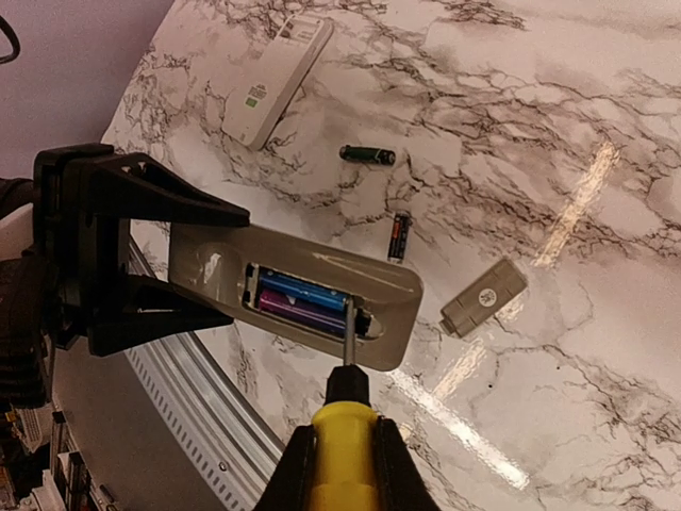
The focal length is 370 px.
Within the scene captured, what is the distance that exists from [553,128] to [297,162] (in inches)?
7.91

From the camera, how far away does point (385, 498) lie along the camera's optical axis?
0.06 metres

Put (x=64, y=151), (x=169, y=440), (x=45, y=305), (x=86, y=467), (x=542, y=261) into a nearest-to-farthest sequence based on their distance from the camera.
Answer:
(x=45, y=305), (x=64, y=151), (x=542, y=261), (x=169, y=440), (x=86, y=467)

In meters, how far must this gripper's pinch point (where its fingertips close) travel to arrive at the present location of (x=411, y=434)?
0.17

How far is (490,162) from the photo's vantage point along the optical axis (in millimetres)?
220

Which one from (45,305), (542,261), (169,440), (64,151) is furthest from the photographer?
(169,440)

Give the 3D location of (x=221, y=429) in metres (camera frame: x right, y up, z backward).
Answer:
(-0.111, -0.177, -0.329)

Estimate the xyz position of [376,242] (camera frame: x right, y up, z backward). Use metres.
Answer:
(0.031, 0.008, -0.259)

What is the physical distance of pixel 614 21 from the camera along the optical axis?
0.559 ft

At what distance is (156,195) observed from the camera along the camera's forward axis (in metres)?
0.15

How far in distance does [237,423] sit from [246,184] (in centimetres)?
22.6

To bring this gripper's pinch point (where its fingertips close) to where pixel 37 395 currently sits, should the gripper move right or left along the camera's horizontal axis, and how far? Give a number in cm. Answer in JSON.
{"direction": "left", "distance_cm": 9.0}

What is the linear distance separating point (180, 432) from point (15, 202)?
32.6cm

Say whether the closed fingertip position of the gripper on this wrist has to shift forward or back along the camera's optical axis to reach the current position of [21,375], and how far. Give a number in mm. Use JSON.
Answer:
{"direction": "back", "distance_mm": 20}

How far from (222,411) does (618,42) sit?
45.8 centimetres

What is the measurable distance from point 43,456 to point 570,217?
4.982ft

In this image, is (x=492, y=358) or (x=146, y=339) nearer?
(x=146, y=339)

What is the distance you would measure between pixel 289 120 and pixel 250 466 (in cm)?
32.5

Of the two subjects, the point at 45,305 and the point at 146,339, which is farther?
the point at 146,339

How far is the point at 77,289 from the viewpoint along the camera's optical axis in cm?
14.4

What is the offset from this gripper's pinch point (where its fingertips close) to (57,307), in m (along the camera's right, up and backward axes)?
(-0.102, 0.032, -0.013)

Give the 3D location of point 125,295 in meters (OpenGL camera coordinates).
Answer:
(-0.114, -0.023, -0.179)

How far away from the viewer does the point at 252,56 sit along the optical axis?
0.35 metres

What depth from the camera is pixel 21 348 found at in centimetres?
7.2

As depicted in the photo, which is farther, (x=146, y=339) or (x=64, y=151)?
(x=146, y=339)

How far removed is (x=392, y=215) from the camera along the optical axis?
0.26 m

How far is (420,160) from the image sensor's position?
0.807ft
